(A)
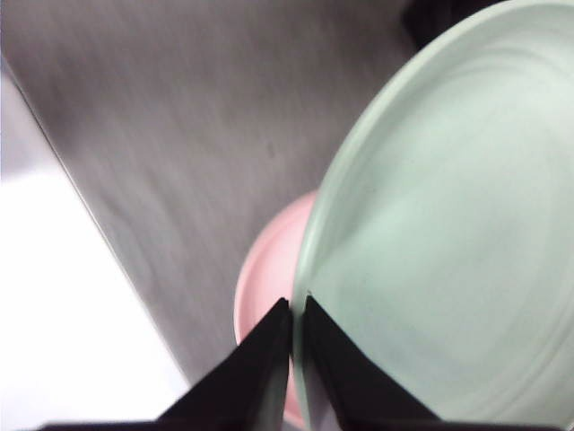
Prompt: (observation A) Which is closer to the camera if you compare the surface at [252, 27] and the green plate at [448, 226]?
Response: the green plate at [448, 226]

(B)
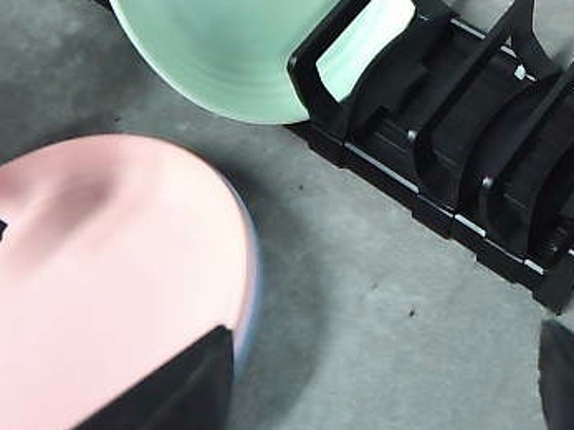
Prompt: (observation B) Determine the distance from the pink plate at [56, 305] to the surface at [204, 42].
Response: 15 centimetres

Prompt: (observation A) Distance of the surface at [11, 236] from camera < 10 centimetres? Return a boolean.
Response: false

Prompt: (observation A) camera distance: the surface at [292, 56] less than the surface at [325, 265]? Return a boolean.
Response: false

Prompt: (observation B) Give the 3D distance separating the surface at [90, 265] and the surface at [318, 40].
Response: 17 centimetres

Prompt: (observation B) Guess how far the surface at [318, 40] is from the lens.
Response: 37 centimetres

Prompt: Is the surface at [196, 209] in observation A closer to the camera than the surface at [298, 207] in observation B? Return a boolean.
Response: true

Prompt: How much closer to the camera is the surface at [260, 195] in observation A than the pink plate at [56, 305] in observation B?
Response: 6 centimetres

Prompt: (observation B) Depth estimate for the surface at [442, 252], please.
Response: 39 centimetres

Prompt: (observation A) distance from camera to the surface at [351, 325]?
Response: 14 centimetres

